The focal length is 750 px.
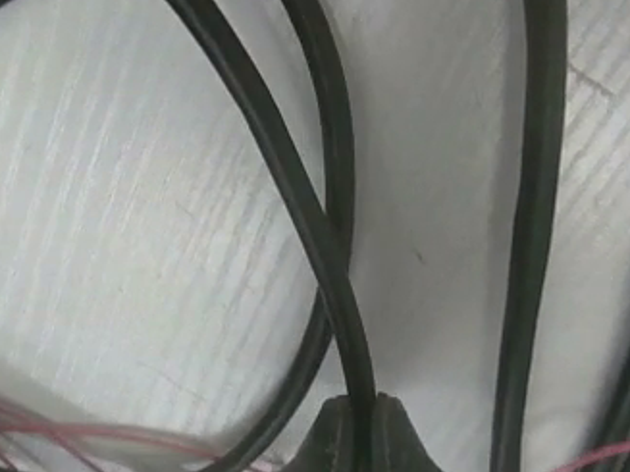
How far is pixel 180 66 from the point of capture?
0.142 metres

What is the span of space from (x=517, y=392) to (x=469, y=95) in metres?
0.059

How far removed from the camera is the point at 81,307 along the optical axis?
16.1cm

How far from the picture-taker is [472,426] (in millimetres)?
159

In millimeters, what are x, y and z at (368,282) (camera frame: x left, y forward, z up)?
(-11, 151, -9)

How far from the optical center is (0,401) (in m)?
0.171

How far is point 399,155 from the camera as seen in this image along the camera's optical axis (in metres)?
0.142

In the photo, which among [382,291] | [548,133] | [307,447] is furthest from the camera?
[382,291]

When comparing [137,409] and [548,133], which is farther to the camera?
[137,409]

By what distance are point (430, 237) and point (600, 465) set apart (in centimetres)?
6.2

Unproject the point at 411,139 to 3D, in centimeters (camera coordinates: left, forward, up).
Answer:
(-1.8, 14.1, 1.7)

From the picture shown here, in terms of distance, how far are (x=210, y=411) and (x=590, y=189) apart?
9.2cm

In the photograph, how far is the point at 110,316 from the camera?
0.528 ft

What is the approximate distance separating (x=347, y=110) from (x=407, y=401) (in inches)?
2.51

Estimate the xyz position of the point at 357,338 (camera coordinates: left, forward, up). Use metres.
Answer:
(-0.008, 0.131, -0.018)

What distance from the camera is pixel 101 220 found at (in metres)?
0.154

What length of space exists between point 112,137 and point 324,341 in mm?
56

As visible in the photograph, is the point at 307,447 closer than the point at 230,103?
Yes

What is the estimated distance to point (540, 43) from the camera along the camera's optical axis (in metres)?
0.126

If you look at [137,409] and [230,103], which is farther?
[137,409]

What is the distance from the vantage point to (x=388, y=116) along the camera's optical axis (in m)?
0.140

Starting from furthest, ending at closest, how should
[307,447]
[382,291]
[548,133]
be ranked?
[382,291] → [548,133] → [307,447]
